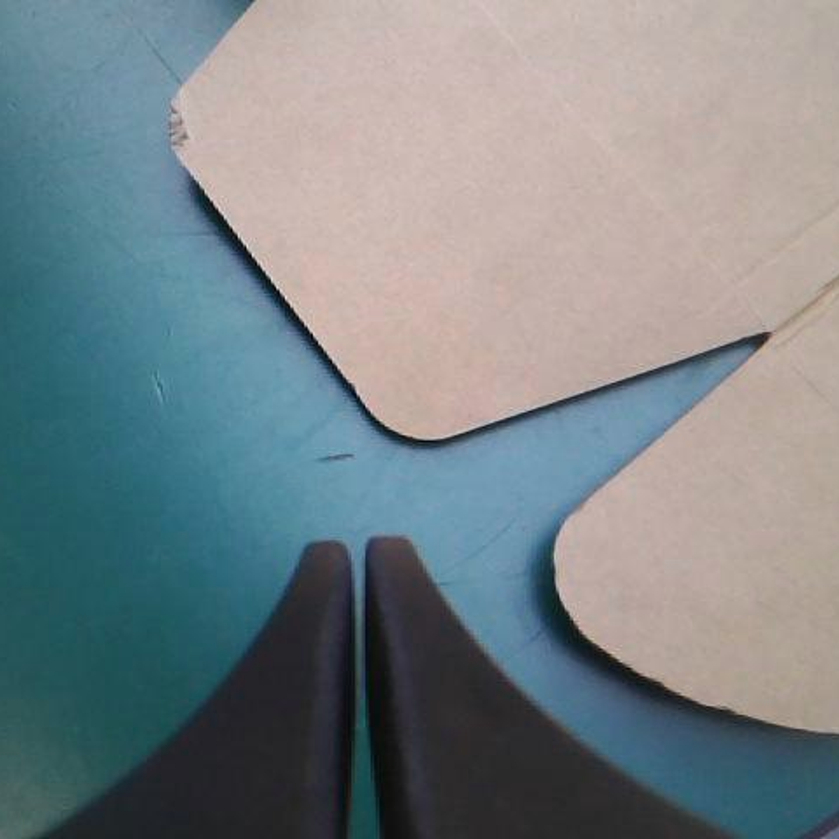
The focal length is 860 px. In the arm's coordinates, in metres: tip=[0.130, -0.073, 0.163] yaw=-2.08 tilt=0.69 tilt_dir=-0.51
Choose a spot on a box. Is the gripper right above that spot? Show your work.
Box: at (497, 210)
Where the gripper would land: (360, 632)
Gap right in the image ≈ 0.042 m
Gap up in the image ≈ 0.114 m
Image right, in the arm's axes = (cos(yaw), sin(yaw)) = (cos(-2.08), sin(-2.08)) = (-0.487, -0.873)
Image up, in the arm's axes = (-sin(yaw), cos(yaw)) = (0.873, -0.487)
Move = gap right × image right + gap up × image up = 0.042 × (-0.487, -0.873) + 0.114 × (0.873, -0.487) = (0.079, -0.092) m
Target = tip + move = (0.130, -0.073) + (0.079, -0.092) = (0.209, -0.165) m
Distance to move = √(0.079² + (-0.092)²) = 0.121 m
Lined up (within 0.02 m)? 0.121 ≥ 0.02, so no
